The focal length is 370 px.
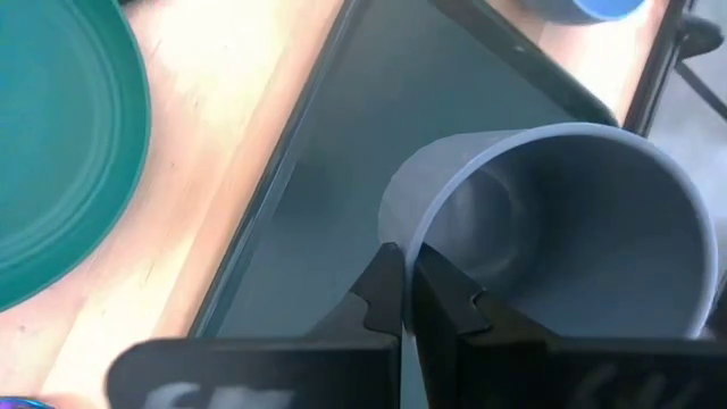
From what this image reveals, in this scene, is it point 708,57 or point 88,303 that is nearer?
point 88,303

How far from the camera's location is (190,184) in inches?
10.25

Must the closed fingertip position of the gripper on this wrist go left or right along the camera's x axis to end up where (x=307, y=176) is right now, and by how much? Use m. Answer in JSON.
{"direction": "left", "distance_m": 0.055}

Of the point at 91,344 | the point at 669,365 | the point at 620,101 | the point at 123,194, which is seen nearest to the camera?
the point at 669,365

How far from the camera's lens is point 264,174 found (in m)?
0.263

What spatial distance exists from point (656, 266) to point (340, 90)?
9.45 inches

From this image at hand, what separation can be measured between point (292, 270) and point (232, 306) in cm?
5.1

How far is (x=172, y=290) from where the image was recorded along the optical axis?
0.261m

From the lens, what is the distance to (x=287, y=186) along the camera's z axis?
287mm

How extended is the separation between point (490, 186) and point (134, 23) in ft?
0.808

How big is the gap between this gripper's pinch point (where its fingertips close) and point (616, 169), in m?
0.076

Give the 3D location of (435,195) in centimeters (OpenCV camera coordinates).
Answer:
(1.8, -0.2, 9.3)

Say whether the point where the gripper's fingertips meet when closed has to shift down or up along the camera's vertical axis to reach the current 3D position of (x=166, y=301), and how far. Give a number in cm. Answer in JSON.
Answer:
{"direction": "down", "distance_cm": 5.1}

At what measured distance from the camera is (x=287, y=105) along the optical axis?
0.283m

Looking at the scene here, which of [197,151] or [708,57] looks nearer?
[197,151]

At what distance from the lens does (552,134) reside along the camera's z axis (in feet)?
0.309

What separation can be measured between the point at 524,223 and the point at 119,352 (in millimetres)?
274

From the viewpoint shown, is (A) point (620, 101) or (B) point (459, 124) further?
(A) point (620, 101)

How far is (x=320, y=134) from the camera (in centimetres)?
29.4

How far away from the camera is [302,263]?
29.5cm

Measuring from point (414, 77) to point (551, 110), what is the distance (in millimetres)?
169

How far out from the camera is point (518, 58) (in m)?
0.354

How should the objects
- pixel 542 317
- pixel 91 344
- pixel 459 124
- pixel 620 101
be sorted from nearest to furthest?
pixel 542 317 → pixel 91 344 → pixel 459 124 → pixel 620 101

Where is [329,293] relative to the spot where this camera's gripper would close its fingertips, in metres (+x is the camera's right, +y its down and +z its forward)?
(-0.038, 0.056, 0.197)

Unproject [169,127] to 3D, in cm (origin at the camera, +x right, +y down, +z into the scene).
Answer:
(-13.3, -5.2, 25.3)

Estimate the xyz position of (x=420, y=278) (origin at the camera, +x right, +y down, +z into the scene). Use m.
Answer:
(0.012, 0.016, 0.080)

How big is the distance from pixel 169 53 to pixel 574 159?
253mm
